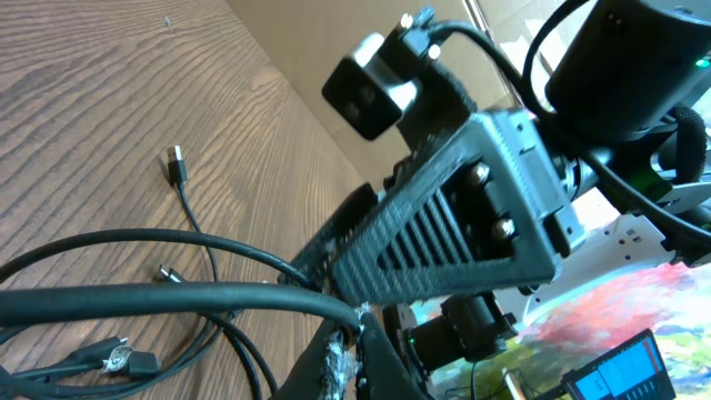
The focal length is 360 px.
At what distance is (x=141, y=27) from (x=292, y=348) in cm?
38.0

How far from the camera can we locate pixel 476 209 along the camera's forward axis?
0.417 ft

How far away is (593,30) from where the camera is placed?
159 millimetres

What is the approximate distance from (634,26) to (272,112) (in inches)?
21.85

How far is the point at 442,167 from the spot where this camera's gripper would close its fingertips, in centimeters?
6.0

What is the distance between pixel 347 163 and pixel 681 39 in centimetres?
77.7

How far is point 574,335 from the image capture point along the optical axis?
164.8 cm

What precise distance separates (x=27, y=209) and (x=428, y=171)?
21.6cm

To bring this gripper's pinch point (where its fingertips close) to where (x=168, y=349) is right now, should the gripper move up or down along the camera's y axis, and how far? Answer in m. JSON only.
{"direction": "down", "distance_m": 0.059}

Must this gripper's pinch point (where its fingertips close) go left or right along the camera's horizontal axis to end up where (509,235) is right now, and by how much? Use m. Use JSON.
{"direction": "right", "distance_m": 0.054}

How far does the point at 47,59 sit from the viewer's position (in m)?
0.260

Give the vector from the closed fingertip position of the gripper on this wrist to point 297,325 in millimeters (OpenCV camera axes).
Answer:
(-58, 89, 262)

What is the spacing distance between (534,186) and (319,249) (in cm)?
10.0

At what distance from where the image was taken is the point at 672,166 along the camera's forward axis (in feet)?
0.675

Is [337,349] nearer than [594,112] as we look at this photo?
Yes

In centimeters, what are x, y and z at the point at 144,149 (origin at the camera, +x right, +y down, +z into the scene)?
(-17.6, -4.3, 29.9)

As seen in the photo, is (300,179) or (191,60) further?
(300,179)

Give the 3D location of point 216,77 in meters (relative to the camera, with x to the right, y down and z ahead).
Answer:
(-0.195, -0.172, 0.499)

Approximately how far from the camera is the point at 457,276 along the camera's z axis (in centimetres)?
11.9

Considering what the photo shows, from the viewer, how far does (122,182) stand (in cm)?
26.1

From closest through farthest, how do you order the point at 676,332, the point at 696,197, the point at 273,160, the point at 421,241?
the point at 421,241, the point at 696,197, the point at 273,160, the point at 676,332

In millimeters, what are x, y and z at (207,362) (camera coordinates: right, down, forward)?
(-101, 109, 242)

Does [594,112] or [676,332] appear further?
[676,332]

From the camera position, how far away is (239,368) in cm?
26.4

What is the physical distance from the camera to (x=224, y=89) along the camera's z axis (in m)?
0.502

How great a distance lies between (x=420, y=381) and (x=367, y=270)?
16.43 inches

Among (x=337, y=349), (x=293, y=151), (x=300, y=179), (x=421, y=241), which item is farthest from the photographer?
(x=293, y=151)
